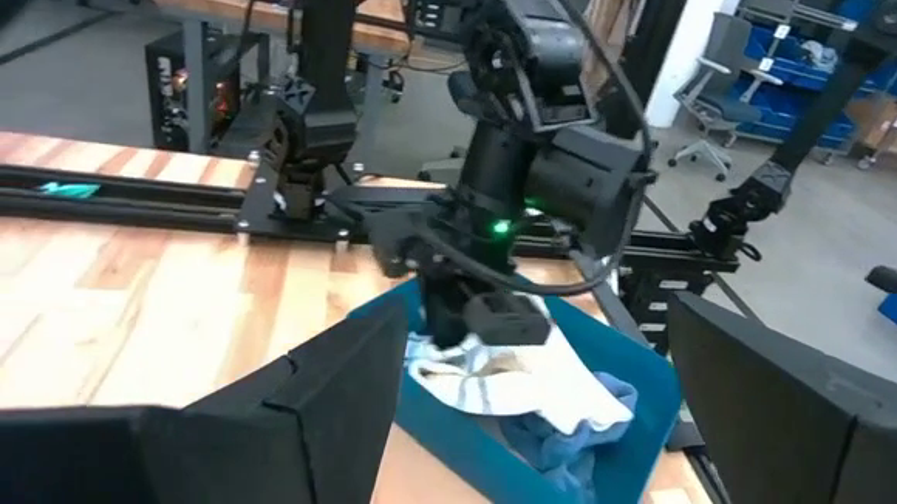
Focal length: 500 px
- Shift needed to aim at the blue bin at (444, 429), excluding any forward motion? Answer in cm.
= left by 5.1 / down by 21.3
- As the gripper's camera sees it, which way, up or down, to aim at the white cloth at (486, 379)?
= down
- Along the direction of approach, how far does the blue bin at (444, 429) lie ahead of the tips? Answer in cm. Digits only.
= 20.6
- How far into the scene is the white cloth at (486, 379), counting from the camera? Answer in cm. Digits only.
= 37.3
- If you want to line up with the white cloth at (486, 379), is it a left or a right move?
= left
